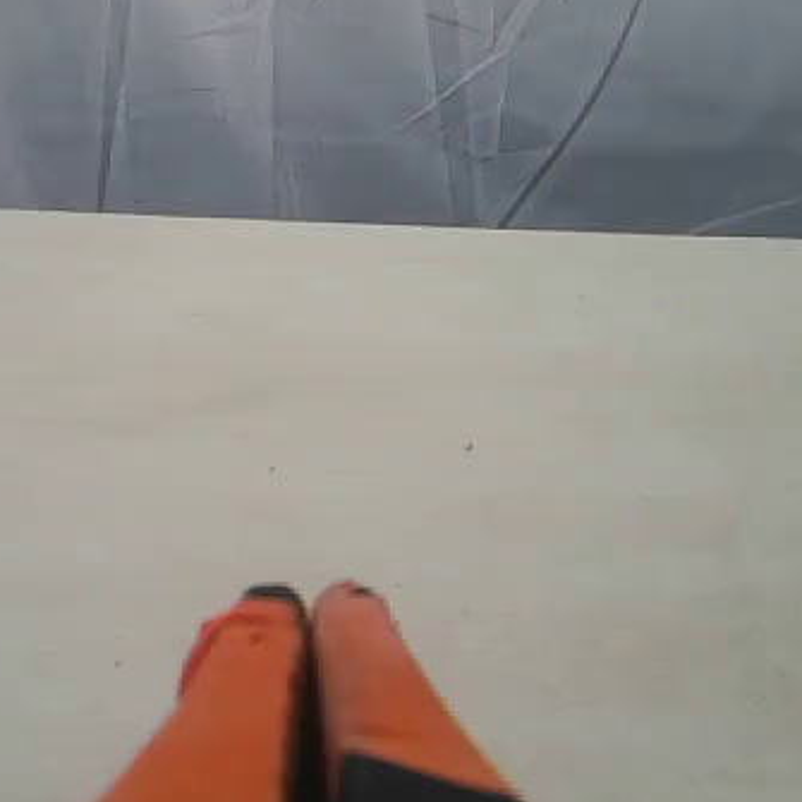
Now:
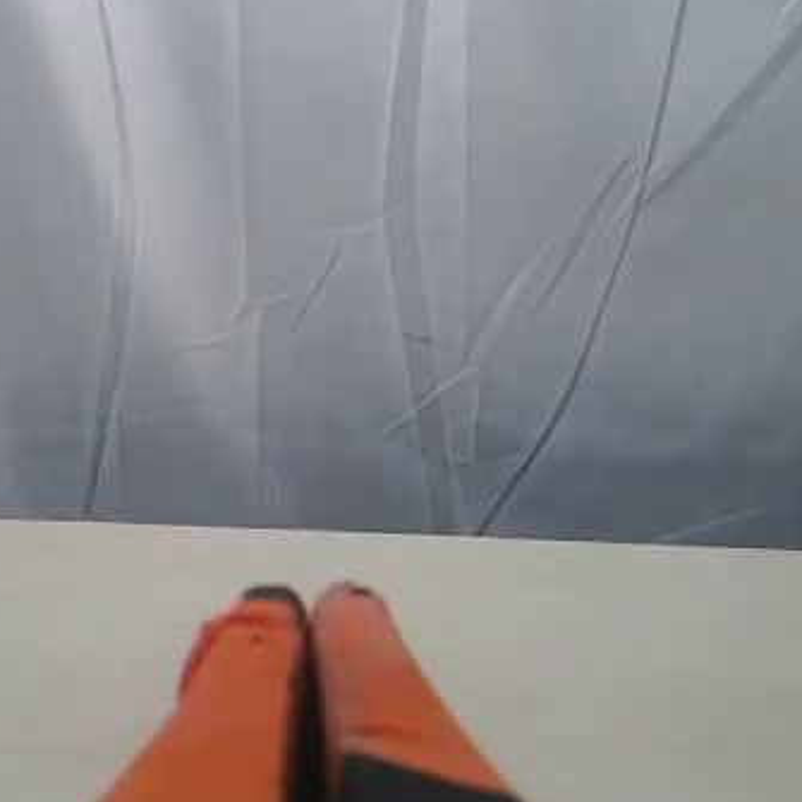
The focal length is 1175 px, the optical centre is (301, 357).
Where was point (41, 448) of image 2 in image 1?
[47, 141]
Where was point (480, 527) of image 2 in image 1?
[502, 221]
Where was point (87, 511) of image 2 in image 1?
[98, 206]
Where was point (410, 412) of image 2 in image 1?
[432, 103]
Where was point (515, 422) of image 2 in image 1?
[543, 113]
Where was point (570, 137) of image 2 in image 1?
out of view
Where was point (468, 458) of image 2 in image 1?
[491, 152]
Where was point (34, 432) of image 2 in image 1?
[39, 123]
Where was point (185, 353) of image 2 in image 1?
[194, 37]
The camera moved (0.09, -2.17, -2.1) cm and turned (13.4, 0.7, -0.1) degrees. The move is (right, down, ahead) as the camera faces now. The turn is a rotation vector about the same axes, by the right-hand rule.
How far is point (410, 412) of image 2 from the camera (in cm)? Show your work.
Same point in image 1: (432, 103)
Lens distortion: small
With the camera's turn undone = (432, 103) rotated by (-13.4, -0.7, 0.1) degrees = (415, 382)
Parallax in y = 382 − 412 = -30 px
Pixels from centre = 382 − 357 = 25 px
Depth = (focal length × move down − pixels from centre × move ahead) / parallax = (1175 × (-2.17) − 25 × (-2.1)) / (-30) = (-2549.75 − (-52.5)) / (-30) = -2497.25 / (-30) = 83.2 cm
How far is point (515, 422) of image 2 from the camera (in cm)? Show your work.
Same point in image 1: (543, 113)
Lens distortion: small
With the camera's turn undone = (543, 113) rotated by (-13.4, -0.7, 0.1) degrees = (523, 392)
Parallax in y = 392 − 422 = -30 px
Pixels from centre = 392 − 357 = 35 px
Depth = (focal length × move down − pixels from centre × move ahead) / parallax = (1175 × (-2.17) − 35 × (-2.1)) / (-30) = (-2549.75 − (-73.5)) / (-30) = -2476.25 / (-30) = 82.5 cm
